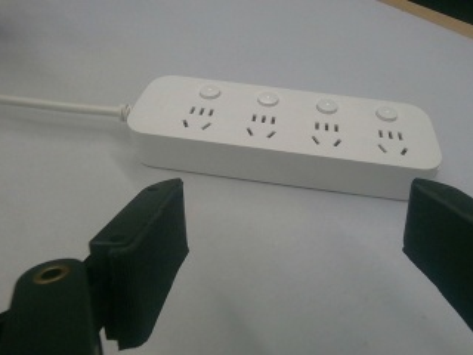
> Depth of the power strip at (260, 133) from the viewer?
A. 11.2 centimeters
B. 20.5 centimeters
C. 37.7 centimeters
B.
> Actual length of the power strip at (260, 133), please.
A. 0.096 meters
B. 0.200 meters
B.
